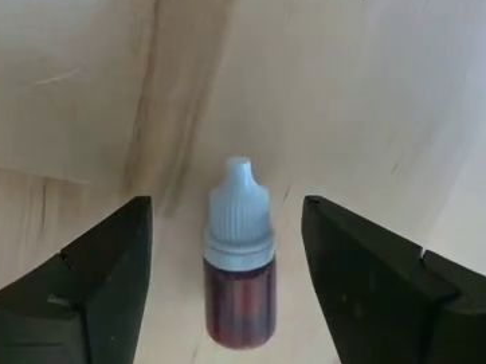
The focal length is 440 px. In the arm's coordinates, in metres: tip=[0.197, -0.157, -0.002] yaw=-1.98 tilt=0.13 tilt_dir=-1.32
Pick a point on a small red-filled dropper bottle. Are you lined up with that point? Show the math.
Small red-filled dropper bottle: at (240, 235)
Spot straight below the gripper: (237, 220)
Error right in the image ≈ -0.001 m
Error up in the image ≈ -0.001 m
Image right, in the arm's axes = (cos(yaw), sin(yaw)) = (cos(-1.98), sin(-1.98)) = (-0.398, -0.917)
Image up, in the arm's axes = (-sin(yaw), cos(yaw)) = (0.917, -0.398)
Move = error right * image right + error up * image up = -0.001 * (-0.398, -0.917) + (-0.001) * (0.917, -0.398) = (-0.001, 0.001) m
New position = tip + move = (0.197, -0.157) + (-0.001, 0.001) = (0.196, -0.156) m
Distance to move = sqrt((-0.001)^2 + 0.001^2) = 0.001 m
Lined up (within 0.02 m)? 0.001 < 0.02, so yes
